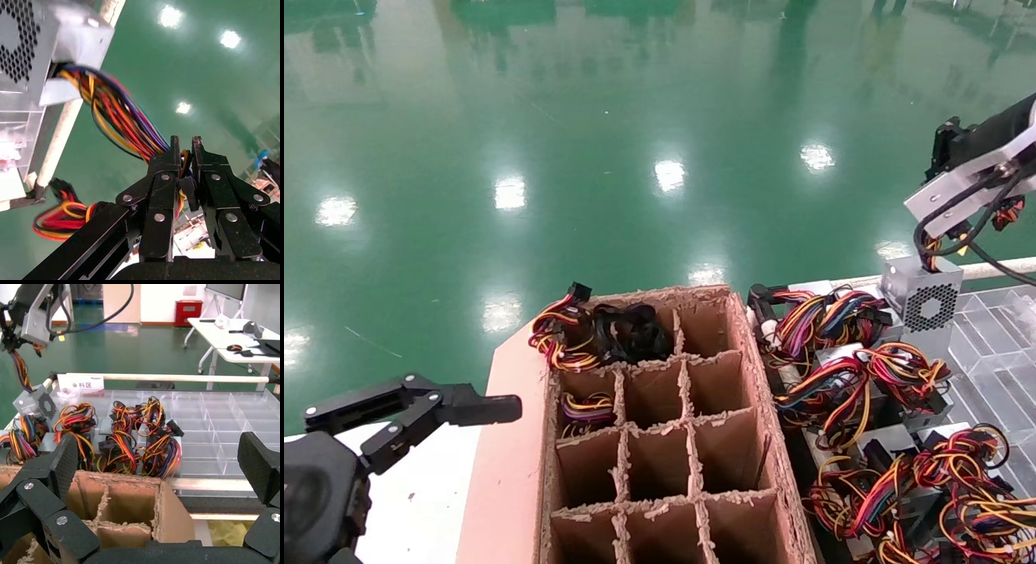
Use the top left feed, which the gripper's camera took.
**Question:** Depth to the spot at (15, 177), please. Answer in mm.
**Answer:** 543 millimeters

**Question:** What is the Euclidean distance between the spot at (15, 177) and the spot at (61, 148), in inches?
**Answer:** 4 inches

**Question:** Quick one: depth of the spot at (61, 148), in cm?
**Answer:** 53 centimeters

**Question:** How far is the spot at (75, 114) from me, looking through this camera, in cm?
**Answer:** 47 centimeters

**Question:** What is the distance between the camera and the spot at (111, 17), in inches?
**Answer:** 14 inches

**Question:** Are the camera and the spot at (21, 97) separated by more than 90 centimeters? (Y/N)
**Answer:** N

